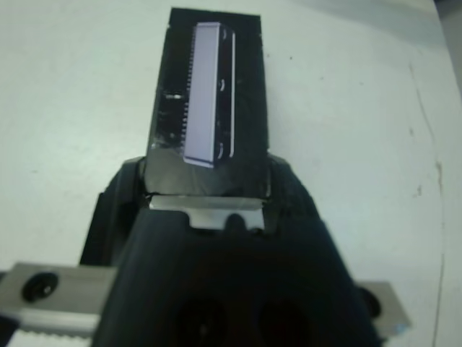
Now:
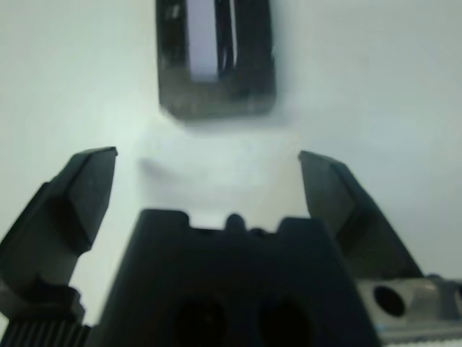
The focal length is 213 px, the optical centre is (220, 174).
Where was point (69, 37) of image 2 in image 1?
[90, 81]
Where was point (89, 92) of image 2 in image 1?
[92, 129]
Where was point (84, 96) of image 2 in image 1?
[86, 131]
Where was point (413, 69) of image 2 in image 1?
[347, 176]
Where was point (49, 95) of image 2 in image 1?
[51, 120]
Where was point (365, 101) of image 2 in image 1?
[313, 192]
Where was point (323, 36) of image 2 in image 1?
[288, 140]
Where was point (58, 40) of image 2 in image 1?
[78, 79]
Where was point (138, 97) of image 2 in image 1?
[137, 145]
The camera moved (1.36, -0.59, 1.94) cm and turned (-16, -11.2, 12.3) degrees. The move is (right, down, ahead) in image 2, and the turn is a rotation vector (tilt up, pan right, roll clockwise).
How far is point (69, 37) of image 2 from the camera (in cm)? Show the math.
Match in image 1: (90, 81)
Lens distortion: small
With the camera's turn undone = (90, 81) rotated by (16, 11.2, -12.3) degrees = (104, 44)
Disparity in x = 104 - 69 = 35 px
Pixels from centre = 104 - 220 = -116 px
Depth = (focal length * move right - pixels from centre * move ahead) / disparity = (213 * 1.36 - (-116) * 1.94) / 35 = (289.68 - (-225.04)) / 35 = 514.72 / 35 = 14.7 cm
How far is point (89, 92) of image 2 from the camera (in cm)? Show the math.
Match in image 1: (92, 129)
Lens distortion: small
With the camera's turn undone = (92, 129) rotated by (16, 11.2, -12.3) degrees = (123, 94)
Disparity in x = 123 - 89 = 34 px
Pixels from centre = 123 - 220 = -97 px
Depth = (focal length * move right - pixels from centre * move ahead) / disparity = (213 * 1.36 - (-97) * 1.94) / 34 = (289.68 - (-188.18)) / 34 = 477.86 / 34 = 14.1 cm
